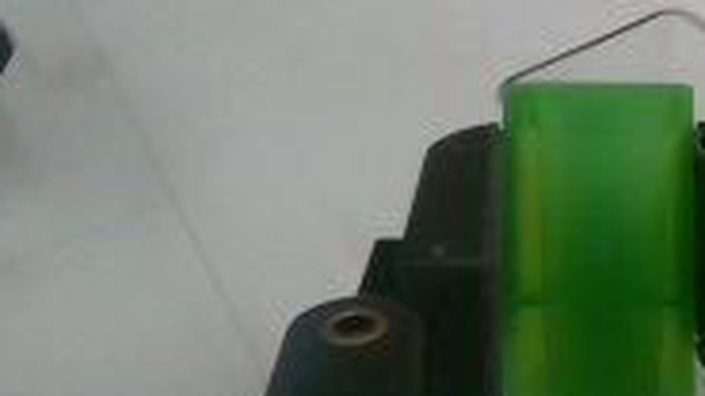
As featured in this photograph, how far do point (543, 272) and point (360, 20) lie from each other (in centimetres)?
30.6

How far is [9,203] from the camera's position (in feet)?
1.07

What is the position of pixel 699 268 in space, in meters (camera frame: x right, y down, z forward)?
(0.035, 0.007, 0.080)

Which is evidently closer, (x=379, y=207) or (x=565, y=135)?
(x=565, y=135)

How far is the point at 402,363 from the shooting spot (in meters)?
0.07

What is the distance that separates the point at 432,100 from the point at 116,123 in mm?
124

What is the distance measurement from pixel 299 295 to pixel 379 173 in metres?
0.06

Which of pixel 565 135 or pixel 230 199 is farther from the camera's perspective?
pixel 230 199

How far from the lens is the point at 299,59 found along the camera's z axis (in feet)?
1.19

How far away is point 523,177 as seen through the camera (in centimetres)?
8.4

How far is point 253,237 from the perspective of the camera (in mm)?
302

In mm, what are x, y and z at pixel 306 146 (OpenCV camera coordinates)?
(-16, -20, 329)

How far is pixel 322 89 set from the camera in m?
0.35

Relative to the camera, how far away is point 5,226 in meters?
0.32

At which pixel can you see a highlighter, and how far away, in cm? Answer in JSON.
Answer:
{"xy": [596, 245], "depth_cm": 8.1}

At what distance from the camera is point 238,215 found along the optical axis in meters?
0.31

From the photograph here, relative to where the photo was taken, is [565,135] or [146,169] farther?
[146,169]
